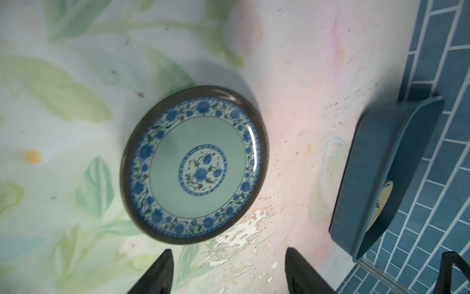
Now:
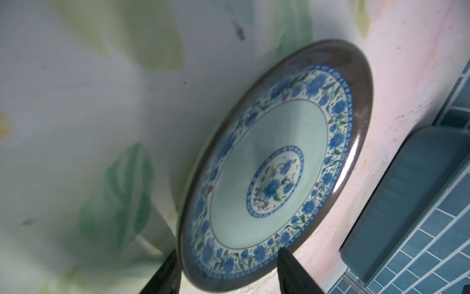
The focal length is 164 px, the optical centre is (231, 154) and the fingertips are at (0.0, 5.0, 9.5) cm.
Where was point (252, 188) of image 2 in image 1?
[182, 175]
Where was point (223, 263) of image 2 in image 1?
[173, 226]
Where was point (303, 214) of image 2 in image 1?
[242, 192]
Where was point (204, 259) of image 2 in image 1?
[153, 220]
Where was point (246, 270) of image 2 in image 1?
[196, 233]
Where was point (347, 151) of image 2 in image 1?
[261, 141]
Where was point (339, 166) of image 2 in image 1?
[259, 153]
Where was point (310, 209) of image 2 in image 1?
[247, 187]
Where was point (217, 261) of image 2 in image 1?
[167, 224]
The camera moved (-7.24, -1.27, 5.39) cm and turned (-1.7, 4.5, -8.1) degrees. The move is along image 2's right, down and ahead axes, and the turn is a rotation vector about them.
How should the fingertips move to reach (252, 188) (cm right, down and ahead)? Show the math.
Same point in image 1: (182, 175)
Lens distortion: small
With the camera's turn undone = (182, 175) rotated by (1.7, -4.5, 8.1) degrees = (166, 162)
Parallax in x = 166 - 252 = -86 px
Pixels from centre = 166 - 231 = -65 px
Depth = (focal length * move right - pixels from centre * move ahead) / parallax = (164 * (-7.24) - (-65) * 5.39) / (-86) = (-1187.36 - (-350.35)) / (-86) = -837.01 / (-86) = 9.7 cm
Right of the camera = (x - centre x) * depth / focal length = (252 - 231) * 9.7 / 164 = 1.2 cm
Down from the camera = (y - centre y) * depth / focal length = (188 - 154) * 9.7 / 164 = 2.0 cm
From the fingertips = (right, down, depth) - fingertips = (1.2, 2.0, 9.7) - (0.0, 5.0, 9.5) = (1.2, -3.0, 0.2) cm
Between the fingers? no
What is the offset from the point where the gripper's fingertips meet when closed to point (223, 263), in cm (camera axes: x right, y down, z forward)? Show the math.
Same point in image 1: (173, 226)
Lens distortion: small
With the camera's turn undone = (173, 226) rotated by (1.7, -4.5, 8.1) degrees = (149, 213)
Parallax in x = 149 - 223 = -74 px
Pixels from centre = 149 - 231 = -82 px
Depth = (focal length * move right - pixels from centre * move ahead) / parallax = (164 * (-7.24) - (-82) * 5.39) / (-74) = (-1187.36 - (-441.98)) / (-74) = -745.38 / (-74) = 10.1 cm
Right of the camera: about -0.5 cm
Down from the camera: about 6.3 cm
From the fingertips = (right, down, depth) - fingertips = (-0.5, 6.3, 10.1) - (0.0, 5.0, 9.5) = (-0.5, 1.3, 0.6) cm
Between the fingers? maybe
